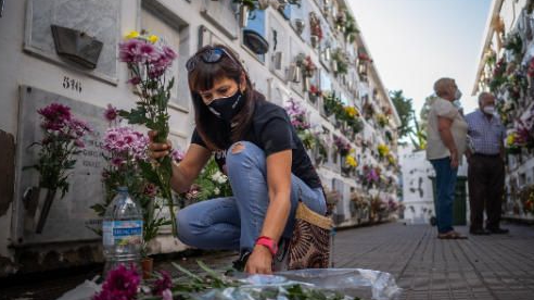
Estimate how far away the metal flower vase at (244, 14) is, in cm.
855.5
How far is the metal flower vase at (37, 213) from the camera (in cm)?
370.3
